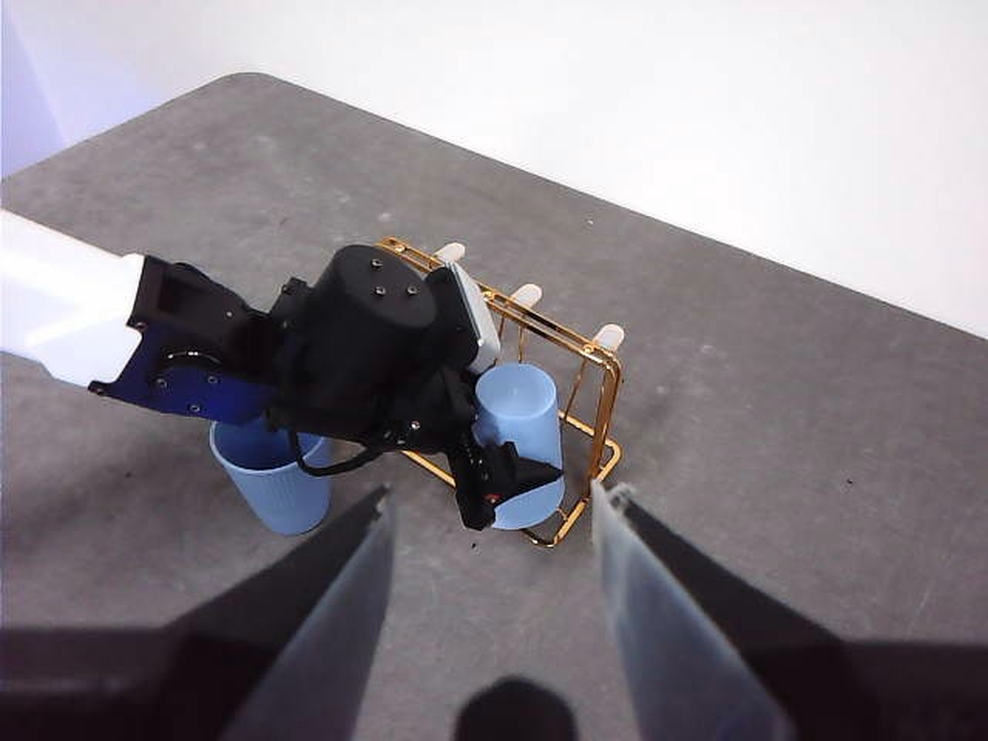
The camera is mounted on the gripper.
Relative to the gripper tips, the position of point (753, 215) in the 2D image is higher.
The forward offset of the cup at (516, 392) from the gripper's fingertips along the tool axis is 9 inches.
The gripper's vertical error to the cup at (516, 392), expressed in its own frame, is 3 inches down.
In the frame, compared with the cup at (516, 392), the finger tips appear lower.
